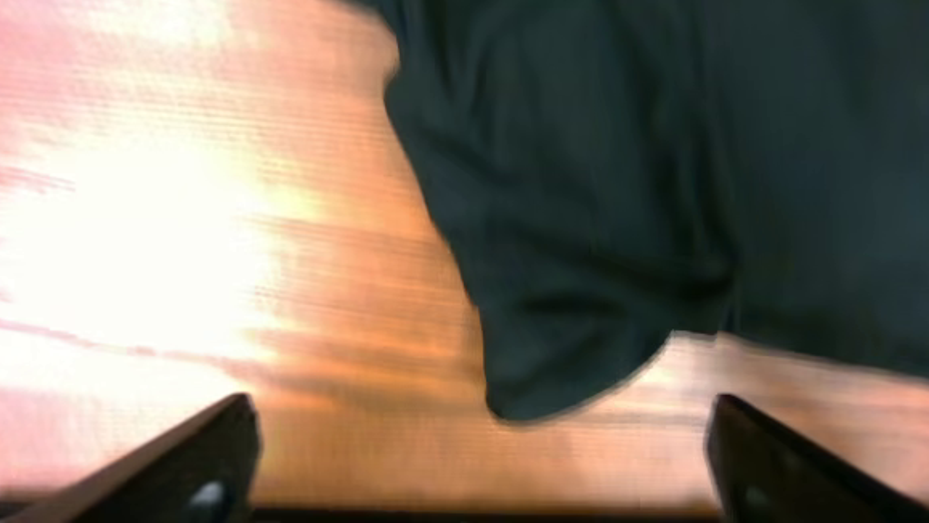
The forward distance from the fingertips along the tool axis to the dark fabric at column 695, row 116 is one hundred ninety-six millimetres.
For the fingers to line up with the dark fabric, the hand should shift one hundred seven millimetres right.
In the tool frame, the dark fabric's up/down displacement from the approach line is ten millimetres up.
